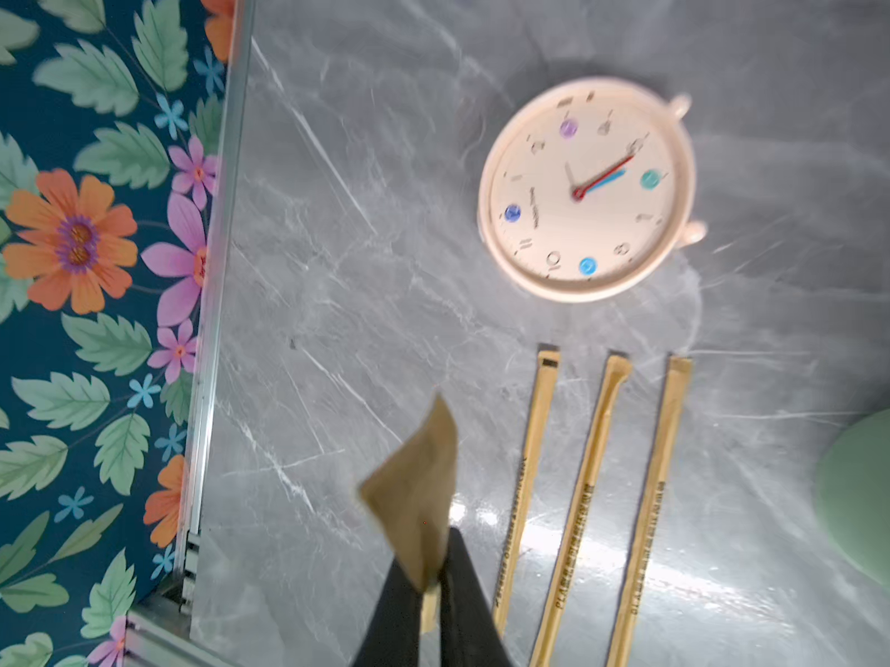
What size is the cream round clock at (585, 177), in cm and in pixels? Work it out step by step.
True span ~ 12.8 cm
Edge pixels: (574, 81), (601, 298)
Span in pixels = sqrt((601 - 574)**2 + (298 - 81)**2) = 219 px
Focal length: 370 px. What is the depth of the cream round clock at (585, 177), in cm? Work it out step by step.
Distance = focal length * true span / span in pixels = 370 * 12.8 / 219 = 21.6 cm
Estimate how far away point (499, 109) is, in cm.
27.9
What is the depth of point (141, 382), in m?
0.368
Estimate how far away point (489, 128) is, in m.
0.281
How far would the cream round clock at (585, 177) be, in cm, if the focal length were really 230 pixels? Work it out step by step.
Distance = focal length * true span / span in pixels = 230 * 12.8 / 219 = 13.4 cm
